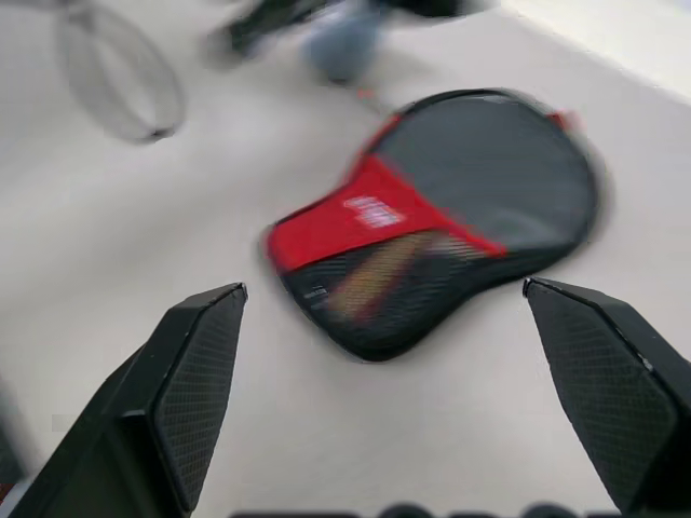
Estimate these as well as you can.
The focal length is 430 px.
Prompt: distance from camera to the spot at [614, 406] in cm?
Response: 7 cm.

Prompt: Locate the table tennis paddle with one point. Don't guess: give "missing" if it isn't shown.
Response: [371, 276]

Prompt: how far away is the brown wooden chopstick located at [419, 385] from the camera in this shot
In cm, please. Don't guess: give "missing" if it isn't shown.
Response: missing

